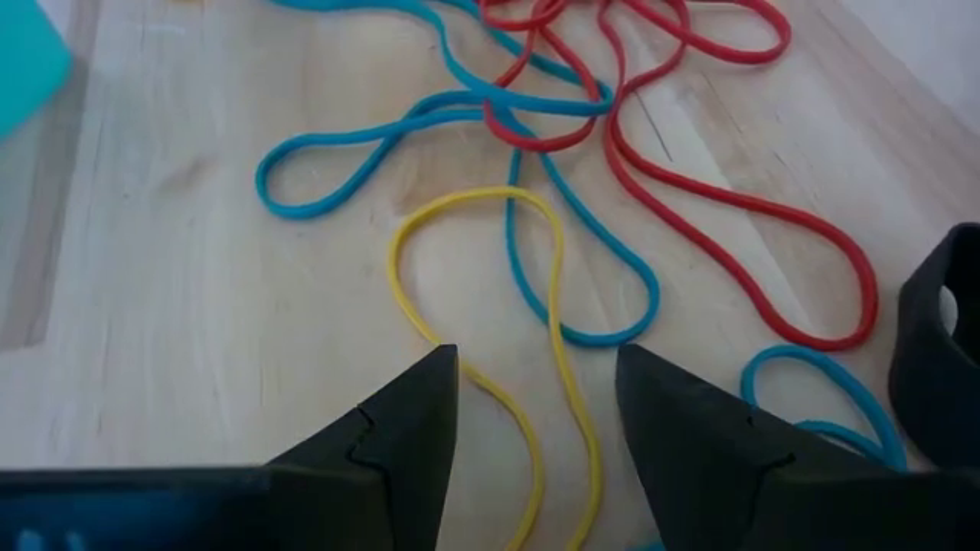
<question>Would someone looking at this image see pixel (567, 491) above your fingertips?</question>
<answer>no</answer>
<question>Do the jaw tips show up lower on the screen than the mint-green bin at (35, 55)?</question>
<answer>yes</answer>
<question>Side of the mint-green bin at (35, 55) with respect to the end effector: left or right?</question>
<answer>left</answer>
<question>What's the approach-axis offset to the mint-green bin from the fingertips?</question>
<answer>approximately 2.5 inches</answer>
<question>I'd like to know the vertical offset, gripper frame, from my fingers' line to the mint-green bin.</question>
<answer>up: 2.7 inches</answer>
